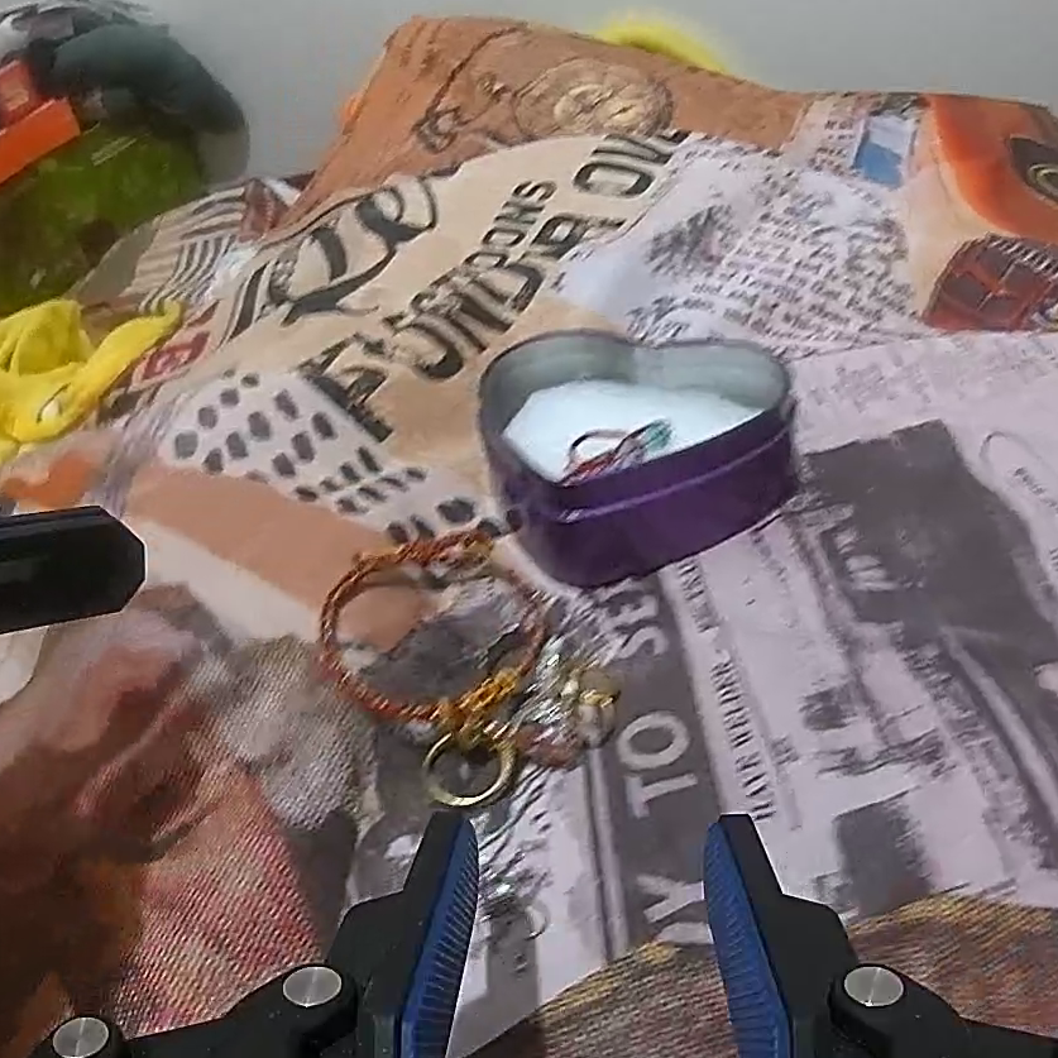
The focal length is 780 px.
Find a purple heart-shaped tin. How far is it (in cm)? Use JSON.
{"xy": [645, 470], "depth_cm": 19.6}
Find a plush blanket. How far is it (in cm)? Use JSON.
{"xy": [1049, 521], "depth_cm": 20.6}
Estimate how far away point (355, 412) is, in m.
0.253
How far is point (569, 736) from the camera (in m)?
0.175
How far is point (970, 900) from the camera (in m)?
0.130
